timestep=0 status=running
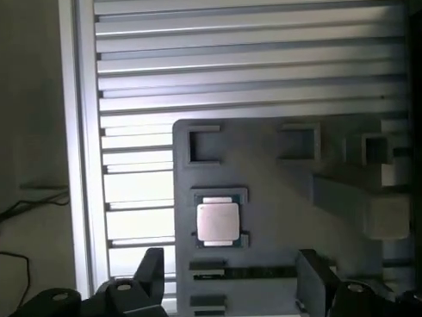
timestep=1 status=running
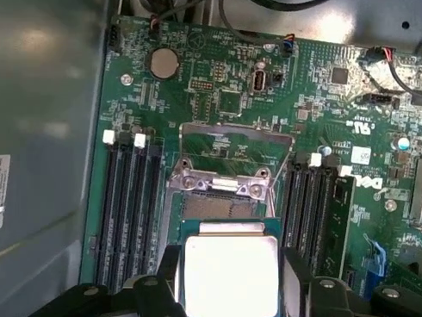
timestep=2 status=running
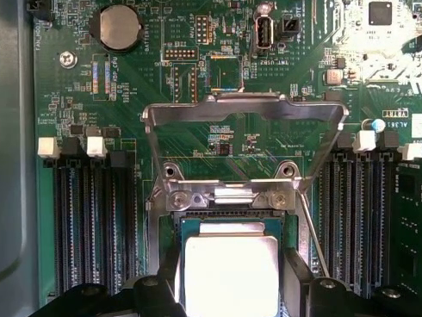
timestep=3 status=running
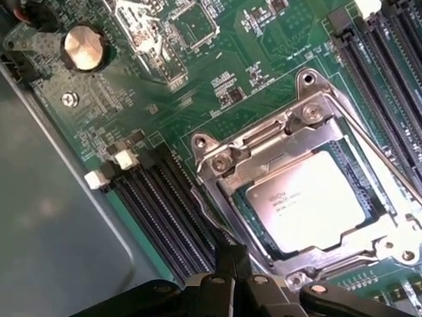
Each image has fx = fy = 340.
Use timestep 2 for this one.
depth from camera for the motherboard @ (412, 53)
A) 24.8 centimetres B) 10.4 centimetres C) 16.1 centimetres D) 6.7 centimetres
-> C
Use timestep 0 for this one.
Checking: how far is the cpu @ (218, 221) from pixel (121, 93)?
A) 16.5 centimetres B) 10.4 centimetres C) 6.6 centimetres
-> A
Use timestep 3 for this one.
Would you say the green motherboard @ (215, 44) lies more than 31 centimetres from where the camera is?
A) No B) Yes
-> A
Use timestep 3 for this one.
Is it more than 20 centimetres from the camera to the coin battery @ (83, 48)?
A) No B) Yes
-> A
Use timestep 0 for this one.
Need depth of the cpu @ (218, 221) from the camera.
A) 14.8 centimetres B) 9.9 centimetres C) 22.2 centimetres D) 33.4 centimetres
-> D
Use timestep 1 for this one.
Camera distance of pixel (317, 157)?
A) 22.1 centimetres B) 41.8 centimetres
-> A
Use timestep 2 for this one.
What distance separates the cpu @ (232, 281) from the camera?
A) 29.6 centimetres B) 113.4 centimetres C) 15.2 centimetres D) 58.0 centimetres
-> C
